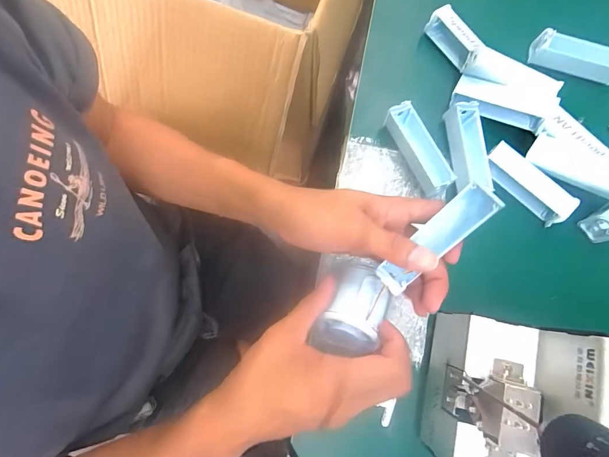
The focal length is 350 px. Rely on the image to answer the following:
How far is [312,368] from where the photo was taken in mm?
244

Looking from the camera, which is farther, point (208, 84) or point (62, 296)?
point (208, 84)

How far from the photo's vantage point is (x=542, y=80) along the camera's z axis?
1.204 feet

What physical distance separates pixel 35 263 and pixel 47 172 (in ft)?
0.185

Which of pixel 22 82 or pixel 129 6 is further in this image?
pixel 129 6

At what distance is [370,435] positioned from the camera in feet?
1.304

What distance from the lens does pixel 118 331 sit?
12.23 inches

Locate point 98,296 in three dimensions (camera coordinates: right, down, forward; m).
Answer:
(-0.160, 0.053, 0.267)

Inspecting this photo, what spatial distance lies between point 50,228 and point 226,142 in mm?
209

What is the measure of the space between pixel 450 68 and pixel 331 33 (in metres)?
0.180

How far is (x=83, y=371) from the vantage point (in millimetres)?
280

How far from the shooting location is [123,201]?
291 mm

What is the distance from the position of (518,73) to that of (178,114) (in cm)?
37.3

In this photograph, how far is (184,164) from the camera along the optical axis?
1.075ft

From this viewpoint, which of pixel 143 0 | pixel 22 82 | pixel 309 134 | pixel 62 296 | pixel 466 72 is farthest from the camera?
pixel 309 134

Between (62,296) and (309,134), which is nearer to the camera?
(62,296)

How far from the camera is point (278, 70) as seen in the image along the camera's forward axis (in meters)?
0.322

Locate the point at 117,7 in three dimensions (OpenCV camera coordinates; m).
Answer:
(-0.181, -0.214, 0.335)

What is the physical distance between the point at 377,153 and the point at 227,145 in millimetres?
170

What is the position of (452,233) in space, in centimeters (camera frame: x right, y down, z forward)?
(11.5, 0.4, 26.9)

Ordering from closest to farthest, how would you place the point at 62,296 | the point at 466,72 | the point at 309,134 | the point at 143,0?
the point at 62,296 → the point at 143,0 → the point at 466,72 → the point at 309,134

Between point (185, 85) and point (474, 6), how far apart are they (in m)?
0.433

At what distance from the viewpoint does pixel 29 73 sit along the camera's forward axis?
0.684ft
